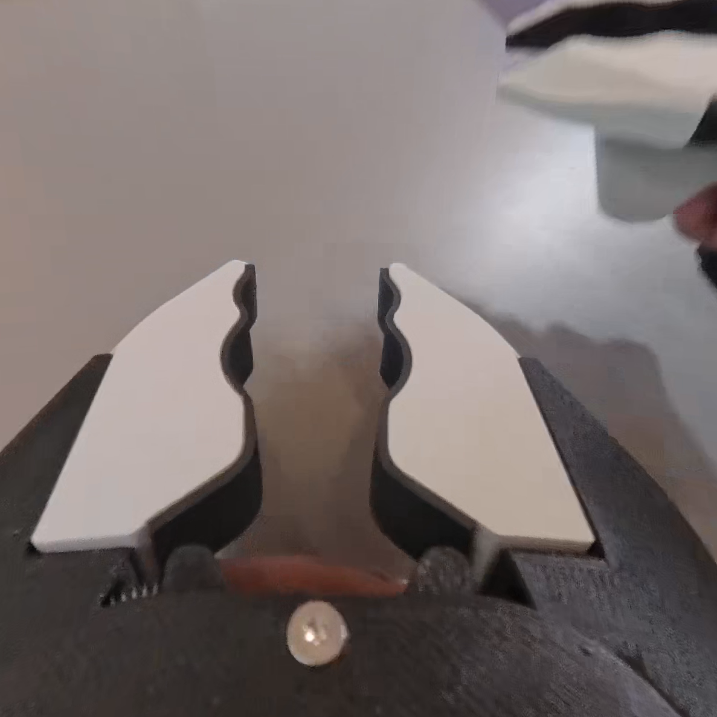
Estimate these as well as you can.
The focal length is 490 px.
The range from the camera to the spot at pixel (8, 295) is 17 centimeters.
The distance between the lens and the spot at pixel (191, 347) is 9 centimeters.
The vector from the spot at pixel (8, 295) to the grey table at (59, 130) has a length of 9 centimeters.
